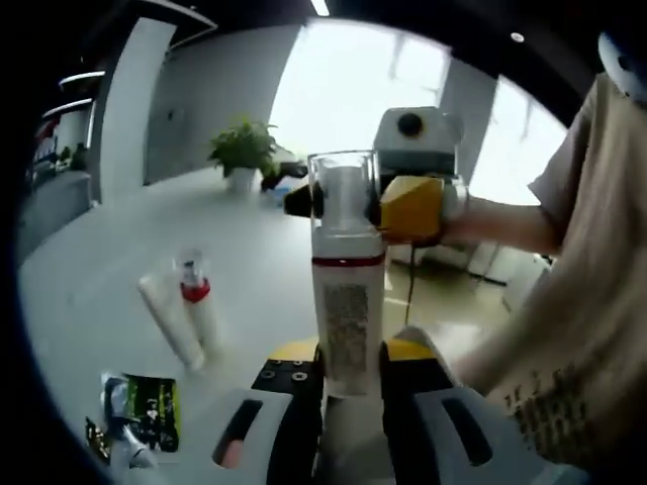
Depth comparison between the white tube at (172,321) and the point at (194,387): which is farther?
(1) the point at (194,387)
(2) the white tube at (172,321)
1
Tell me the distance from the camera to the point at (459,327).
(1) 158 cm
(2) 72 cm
1
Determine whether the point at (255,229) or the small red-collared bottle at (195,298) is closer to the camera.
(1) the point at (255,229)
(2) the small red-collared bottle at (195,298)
2
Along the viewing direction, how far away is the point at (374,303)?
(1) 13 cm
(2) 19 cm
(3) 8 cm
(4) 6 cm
3
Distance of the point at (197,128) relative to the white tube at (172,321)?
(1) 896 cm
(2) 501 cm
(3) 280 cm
3
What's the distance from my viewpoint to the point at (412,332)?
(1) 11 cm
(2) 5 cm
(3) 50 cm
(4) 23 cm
4
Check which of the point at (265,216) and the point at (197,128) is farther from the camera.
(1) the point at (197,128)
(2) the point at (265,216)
1
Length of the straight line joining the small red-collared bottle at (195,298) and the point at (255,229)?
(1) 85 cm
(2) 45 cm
2
